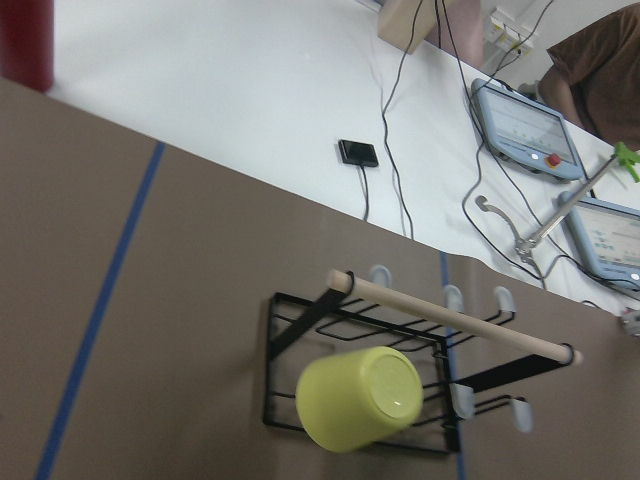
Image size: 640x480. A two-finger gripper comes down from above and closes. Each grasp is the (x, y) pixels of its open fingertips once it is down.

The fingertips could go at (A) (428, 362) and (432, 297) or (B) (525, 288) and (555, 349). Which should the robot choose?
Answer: A

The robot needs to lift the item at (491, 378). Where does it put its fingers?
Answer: [[439, 301], [460, 370]]

